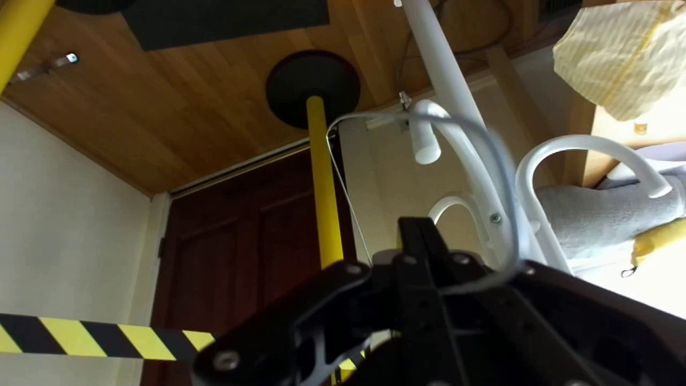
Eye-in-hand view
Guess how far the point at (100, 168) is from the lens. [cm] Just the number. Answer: 167
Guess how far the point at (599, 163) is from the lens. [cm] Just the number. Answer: 77
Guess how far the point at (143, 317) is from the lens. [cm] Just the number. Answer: 153
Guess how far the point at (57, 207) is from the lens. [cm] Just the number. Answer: 143
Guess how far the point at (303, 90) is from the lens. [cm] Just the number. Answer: 144
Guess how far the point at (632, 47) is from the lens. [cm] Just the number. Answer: 49
